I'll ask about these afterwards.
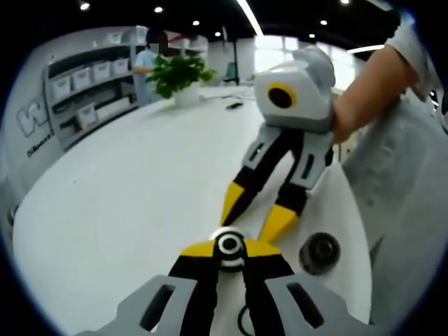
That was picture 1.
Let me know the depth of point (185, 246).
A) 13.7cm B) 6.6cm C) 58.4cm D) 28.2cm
A) 13.7cm
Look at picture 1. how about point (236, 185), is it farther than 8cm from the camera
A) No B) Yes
B) Yes
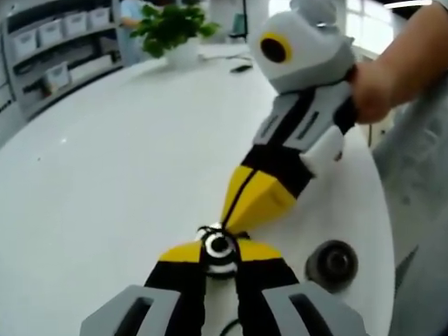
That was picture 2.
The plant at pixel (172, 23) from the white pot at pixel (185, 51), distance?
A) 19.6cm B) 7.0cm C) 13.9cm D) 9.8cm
C) 13.9cm
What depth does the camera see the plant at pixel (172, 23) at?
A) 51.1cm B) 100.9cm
A) 51.1cm
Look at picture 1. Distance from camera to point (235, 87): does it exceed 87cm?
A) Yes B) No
A) Yes
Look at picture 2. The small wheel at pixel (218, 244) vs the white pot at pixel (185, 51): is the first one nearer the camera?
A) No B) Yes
B) Yes
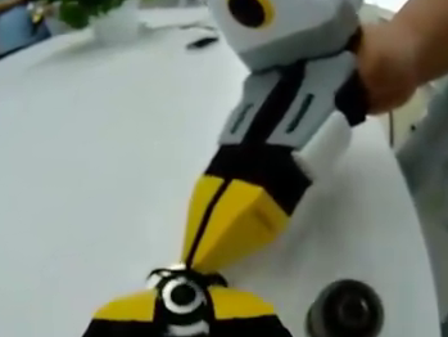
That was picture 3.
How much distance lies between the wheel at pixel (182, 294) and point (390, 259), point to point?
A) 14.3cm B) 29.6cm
A) 14.3cm
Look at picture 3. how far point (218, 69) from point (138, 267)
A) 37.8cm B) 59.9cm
A) 37.8cm
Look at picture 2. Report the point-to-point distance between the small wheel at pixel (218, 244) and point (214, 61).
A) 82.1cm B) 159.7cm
A) 82.1cm
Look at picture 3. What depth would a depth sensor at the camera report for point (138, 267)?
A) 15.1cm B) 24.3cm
A) 15.1cm
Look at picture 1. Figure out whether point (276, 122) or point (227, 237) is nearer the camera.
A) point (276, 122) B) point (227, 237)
B) point (227, 237)
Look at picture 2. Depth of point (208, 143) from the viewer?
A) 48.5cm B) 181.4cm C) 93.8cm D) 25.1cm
D) 25.1cm
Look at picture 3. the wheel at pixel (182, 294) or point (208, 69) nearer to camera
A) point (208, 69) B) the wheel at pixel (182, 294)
B) the wheel at pixel (182, 294)
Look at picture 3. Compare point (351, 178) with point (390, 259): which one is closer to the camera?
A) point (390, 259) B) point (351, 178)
A) point (390, 259)
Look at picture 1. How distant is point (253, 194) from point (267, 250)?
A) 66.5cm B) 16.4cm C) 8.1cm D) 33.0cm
C) 8.1cm
